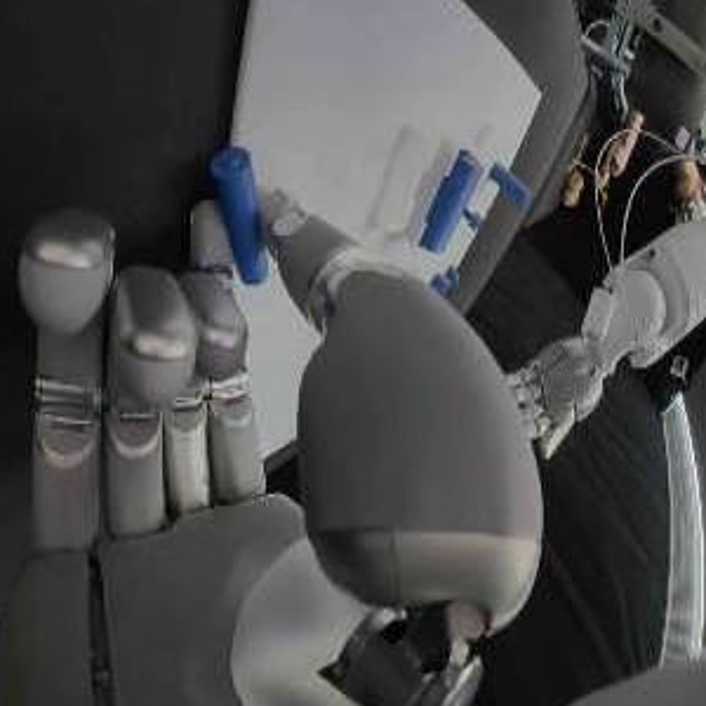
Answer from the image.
1. how far away is the blue cylinder @ (x=453, y=198) from the short blue peg @ (x=241, y=212)
[m]
0.150m.
2. distance camera the short blue peg @ (x=241, y=212)
[m]
0.109m.
3. What's the depth of point (x=535, y=260) in this frame? [m]
2.281m.
4. Is point (x=490, y=161) nearer the camera than the blue cylinder @ (x=453, y=198), or is it the reverse?
The blue cylinder @ (x=453, y=198).
5. Please identify which of point (x=377, y=224) and point (x=354, y=90) is nearest the camera.
Point (x=354, y=90).
6. Estimate the real-world distance between point (x=83, y=85) and point (x=377, y=224). [m]
0.179m.
7. Going by depth from the camera, is point (x=83, y=85) the nearer one relative to point (x=271, y=22)?
Yes.
